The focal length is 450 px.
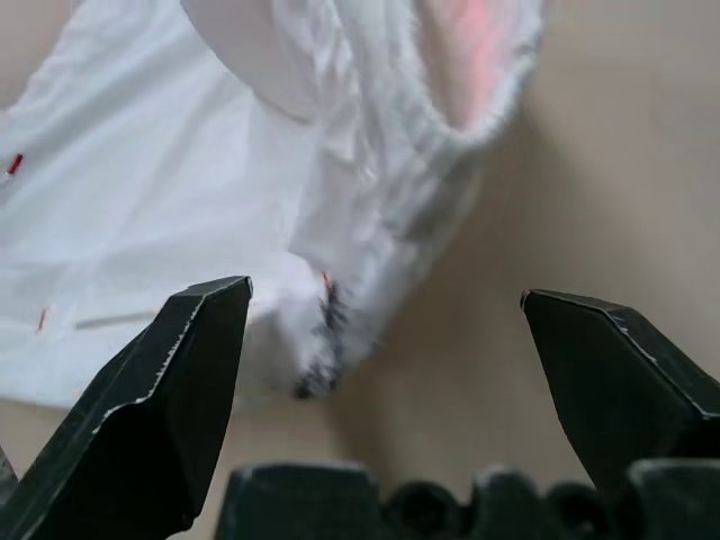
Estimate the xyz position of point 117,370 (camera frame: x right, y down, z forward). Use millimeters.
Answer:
(-33, 14, 61)

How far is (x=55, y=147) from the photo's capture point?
0.24 metres

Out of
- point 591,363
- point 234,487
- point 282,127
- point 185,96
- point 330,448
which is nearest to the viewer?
point 234,487

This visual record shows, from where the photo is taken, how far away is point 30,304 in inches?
7.66

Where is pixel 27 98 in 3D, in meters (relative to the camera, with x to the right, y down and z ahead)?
(-0.202, -0.104, 0.273)

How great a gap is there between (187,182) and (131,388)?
148 mm

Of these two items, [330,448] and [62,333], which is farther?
[62,333]

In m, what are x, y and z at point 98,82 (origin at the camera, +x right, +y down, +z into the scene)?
(-0.148, -0.107, 0.256)

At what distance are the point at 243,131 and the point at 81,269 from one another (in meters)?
0.09

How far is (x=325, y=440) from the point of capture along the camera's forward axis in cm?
11.5

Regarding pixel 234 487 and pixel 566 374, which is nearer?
pixel 234 487

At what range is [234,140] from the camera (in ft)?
0.67

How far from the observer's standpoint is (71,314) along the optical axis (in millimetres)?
177

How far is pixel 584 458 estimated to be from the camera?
0.08 meters

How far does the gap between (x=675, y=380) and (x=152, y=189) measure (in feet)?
0.67

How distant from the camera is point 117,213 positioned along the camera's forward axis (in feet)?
0.68

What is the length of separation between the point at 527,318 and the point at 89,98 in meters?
0.27

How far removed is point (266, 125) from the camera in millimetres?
174

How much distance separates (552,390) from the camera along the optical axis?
0.296 ft

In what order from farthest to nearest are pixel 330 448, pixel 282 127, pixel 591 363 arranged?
pixel 282 127 > pixel 330 448 > pixel 591 363

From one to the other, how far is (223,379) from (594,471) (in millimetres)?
66

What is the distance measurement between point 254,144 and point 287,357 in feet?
0.34
